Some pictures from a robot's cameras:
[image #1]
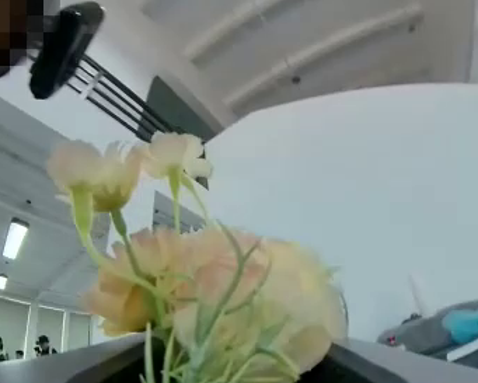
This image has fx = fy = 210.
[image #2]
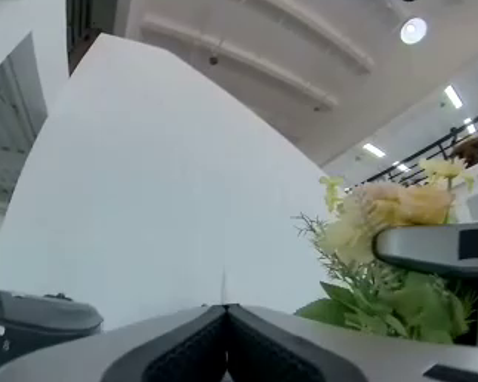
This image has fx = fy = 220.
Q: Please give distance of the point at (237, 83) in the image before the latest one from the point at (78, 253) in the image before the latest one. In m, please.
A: Approximately 5.02m
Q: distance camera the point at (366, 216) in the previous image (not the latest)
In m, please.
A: Approximately 1.40m
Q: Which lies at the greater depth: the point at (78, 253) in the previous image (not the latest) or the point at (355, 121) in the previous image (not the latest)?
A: The point at (78, 253) in the previous image (not the latest)
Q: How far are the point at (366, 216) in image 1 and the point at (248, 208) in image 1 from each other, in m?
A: Approximately 1.04m
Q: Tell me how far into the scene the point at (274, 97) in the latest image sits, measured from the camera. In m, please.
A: Approximately 6.16m
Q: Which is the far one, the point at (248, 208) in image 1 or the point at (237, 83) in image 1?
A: The point at (237, 83) in image 1
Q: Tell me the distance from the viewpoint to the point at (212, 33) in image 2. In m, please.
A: Approximately 4.61m
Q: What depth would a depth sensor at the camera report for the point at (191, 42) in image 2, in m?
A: Approximately 4.61m
